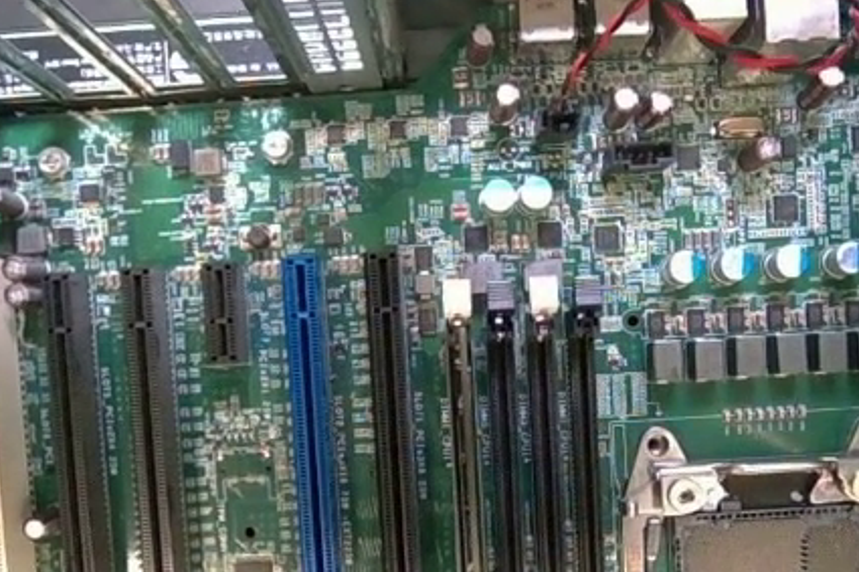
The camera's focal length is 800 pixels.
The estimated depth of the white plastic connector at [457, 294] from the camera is 189mm.
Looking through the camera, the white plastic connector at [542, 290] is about 187mm away.
